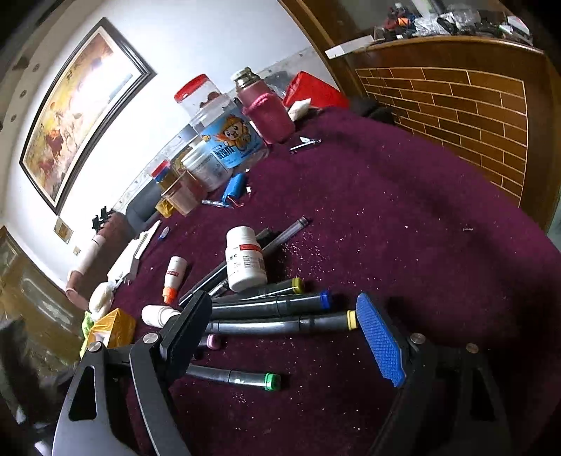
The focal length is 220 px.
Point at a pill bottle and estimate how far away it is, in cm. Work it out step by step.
Location: (243, 259)
Edge pixels: (225, 261), (263, 255)
Apparent size = sqrt((263 - 225)**2 + (261 - 255)**2) = 38 px
Real size ~ 3.4 cm
Depth = focal length * real size / apparent size = 220 * 3.4 / 38 = 19.7 cm
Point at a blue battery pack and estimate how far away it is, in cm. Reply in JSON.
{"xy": [235, 185], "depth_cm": 36.3}
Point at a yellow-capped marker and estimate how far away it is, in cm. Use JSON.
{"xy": [281, 324], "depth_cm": 14.0}
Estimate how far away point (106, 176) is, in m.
1.448
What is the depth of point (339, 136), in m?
0.288
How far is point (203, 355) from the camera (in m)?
0.175
